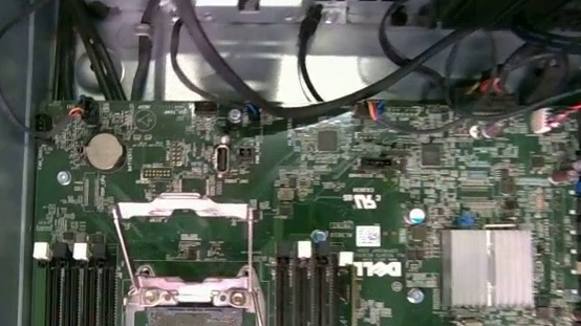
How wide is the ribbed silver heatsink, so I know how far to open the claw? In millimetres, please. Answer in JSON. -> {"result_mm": 48}
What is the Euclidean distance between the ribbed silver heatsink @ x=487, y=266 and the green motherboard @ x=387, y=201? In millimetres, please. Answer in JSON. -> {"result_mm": 61}
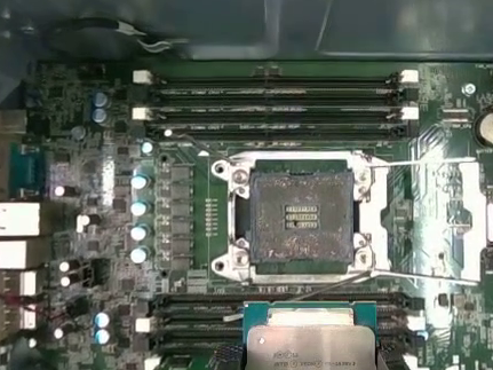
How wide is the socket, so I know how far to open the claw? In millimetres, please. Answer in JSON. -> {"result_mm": 57}
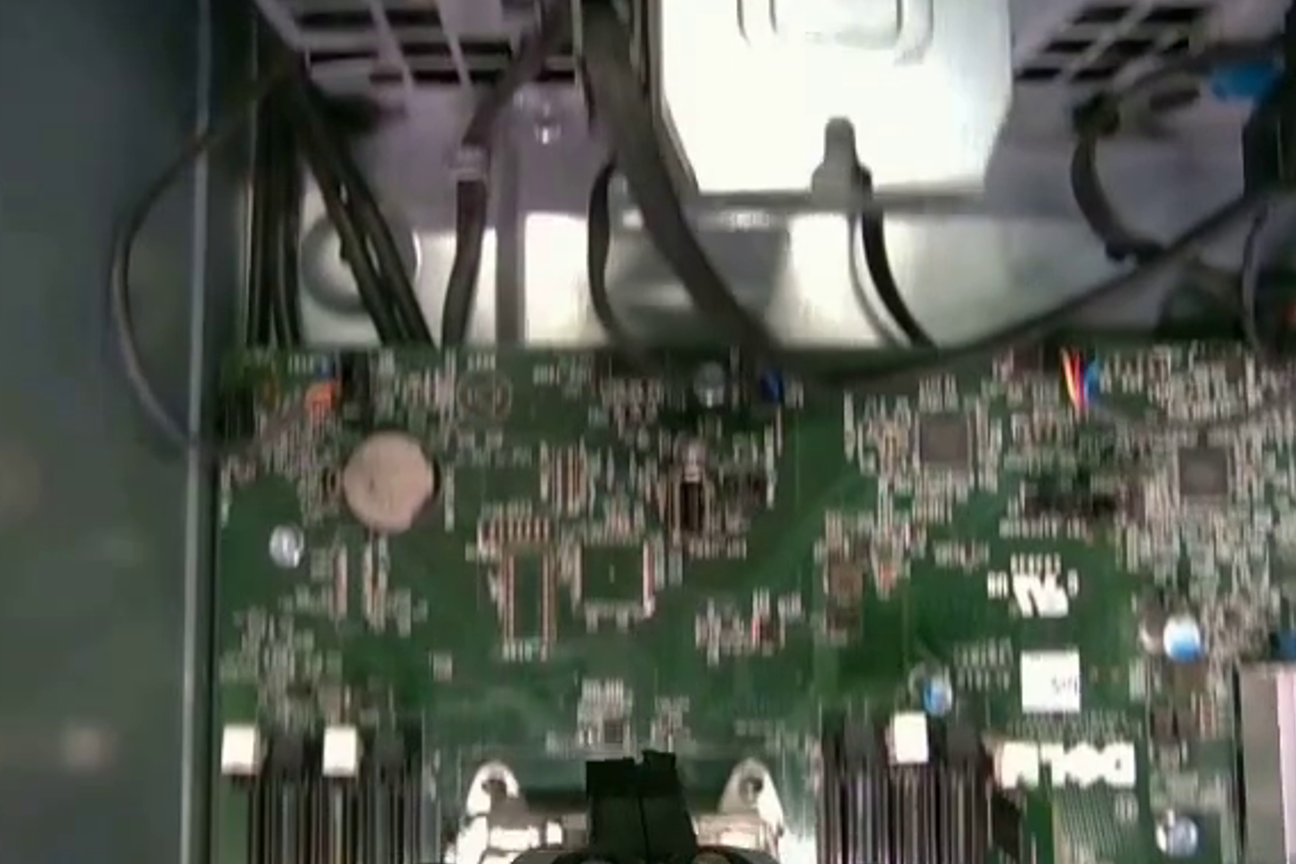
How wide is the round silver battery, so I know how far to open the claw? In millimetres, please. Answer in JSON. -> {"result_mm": 20}
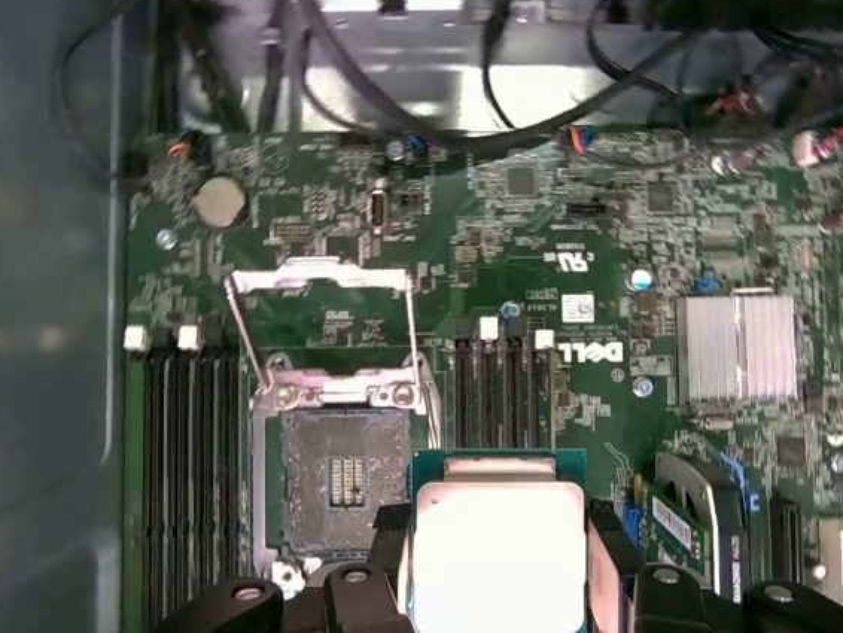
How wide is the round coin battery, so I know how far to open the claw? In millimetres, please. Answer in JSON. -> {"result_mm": 22}
